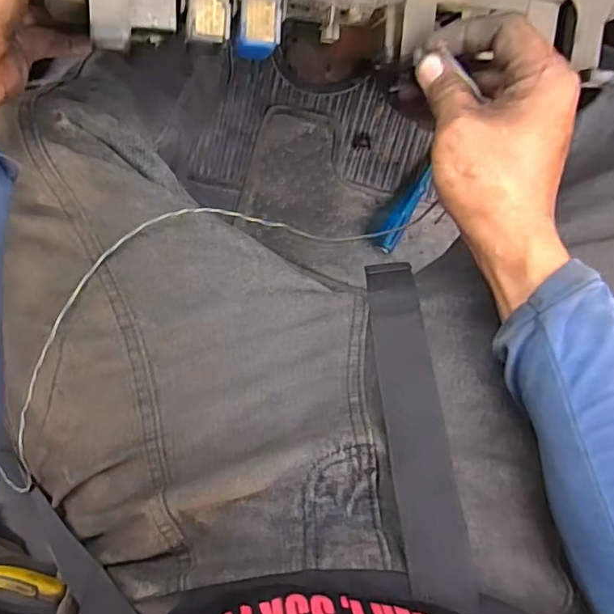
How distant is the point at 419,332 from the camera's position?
0.34 meters

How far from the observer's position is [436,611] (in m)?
0.23

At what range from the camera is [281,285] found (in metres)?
0.37

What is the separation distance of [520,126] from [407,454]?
183 mm

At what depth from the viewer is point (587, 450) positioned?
0.29 m

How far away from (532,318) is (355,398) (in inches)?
4.23

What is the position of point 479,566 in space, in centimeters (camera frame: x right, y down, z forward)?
(8.8, 13.8, 29.4)

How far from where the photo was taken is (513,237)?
1.011ft

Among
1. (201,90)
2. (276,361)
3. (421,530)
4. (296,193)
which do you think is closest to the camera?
(421,530)

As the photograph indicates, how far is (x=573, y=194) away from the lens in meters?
0.40

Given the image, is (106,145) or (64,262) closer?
(64,262)

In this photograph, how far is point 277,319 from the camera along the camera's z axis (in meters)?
0.36

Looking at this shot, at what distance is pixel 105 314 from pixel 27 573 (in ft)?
0.80

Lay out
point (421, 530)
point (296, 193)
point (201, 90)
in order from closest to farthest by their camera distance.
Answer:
point (421, 530), point (201, 90), point (296, 193)

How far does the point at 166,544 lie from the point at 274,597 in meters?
0.11

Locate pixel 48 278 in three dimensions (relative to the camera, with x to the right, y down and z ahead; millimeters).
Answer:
(-174, -19, 332)

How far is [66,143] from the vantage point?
354 mm

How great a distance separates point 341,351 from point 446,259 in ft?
0.39

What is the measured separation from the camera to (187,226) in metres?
0.36

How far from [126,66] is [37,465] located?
0.35 metres

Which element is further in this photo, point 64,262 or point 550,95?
point 64,262

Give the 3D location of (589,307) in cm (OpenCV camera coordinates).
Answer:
(14.0, 0.1, 29.6)
